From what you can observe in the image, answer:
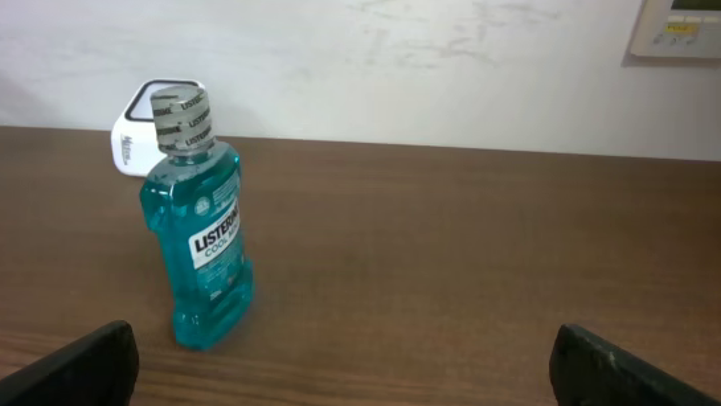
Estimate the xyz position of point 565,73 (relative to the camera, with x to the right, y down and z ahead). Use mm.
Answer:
(274, -174, 578)

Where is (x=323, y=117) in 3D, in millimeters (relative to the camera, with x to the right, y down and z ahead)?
(-55, -126, 622)

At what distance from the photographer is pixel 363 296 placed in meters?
0.354

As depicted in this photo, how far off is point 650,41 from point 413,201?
36.9 cm

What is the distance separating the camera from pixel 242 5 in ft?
1.794

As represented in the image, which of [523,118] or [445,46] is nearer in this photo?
[445,46]

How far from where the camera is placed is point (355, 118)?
0.622m

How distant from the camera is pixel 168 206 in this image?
0.237 meters

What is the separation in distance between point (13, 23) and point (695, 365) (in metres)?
0.841

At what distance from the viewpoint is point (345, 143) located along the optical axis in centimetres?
62.8

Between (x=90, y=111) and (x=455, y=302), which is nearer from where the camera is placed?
(x=455, y=302)

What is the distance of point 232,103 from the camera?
24.22 inches

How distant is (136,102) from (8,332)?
0.319 m

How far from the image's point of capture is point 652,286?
0.387m

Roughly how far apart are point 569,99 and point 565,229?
23.1 cm

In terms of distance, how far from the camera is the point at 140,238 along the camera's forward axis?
0.406m

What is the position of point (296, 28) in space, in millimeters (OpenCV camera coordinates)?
(-85, -232, 559)

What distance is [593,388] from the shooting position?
83mm

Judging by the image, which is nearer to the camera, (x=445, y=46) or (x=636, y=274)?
(x=636, y=274)

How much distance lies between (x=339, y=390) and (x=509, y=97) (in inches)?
18.50

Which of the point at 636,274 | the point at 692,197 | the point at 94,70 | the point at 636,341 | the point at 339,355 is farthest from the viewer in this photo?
the point at 94,70

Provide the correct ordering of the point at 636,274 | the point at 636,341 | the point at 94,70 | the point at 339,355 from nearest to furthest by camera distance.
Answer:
1. the point at 339,355
2. the point at 636,341
3. the point at 636,274
4. the point at 94,70

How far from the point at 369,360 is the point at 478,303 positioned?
10.8 cm
